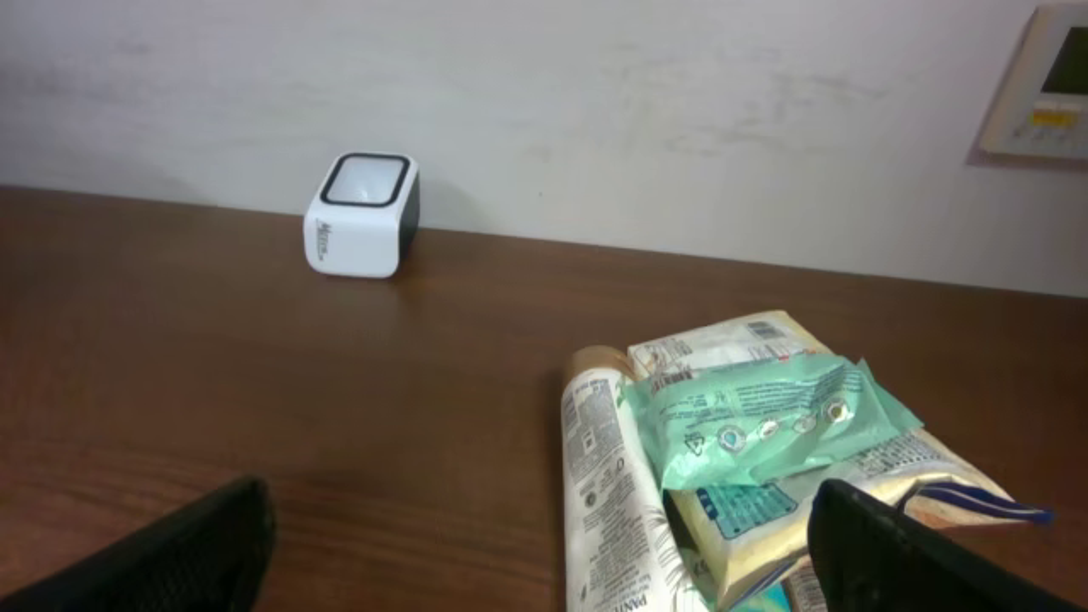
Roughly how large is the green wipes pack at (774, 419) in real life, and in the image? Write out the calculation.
Real span ~ 11.6 cm
Edge pixels: (642, 440), (897, 400)
Apparent span = sqrt((897 - 642)**2 + (440 - 400)**2) = 258 px
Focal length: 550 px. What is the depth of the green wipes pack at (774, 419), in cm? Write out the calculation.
Depth = focal length * real span / apparent span = 550 * 11.6 / 258 = 24.7 cm
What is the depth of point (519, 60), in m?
0.553
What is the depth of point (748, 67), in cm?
52.5
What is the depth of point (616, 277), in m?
0.568
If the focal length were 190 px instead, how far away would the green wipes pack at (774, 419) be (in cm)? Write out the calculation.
Depth = focal length * real span / apparent span = 190 * 11.6 / 258 = 8.5 cm
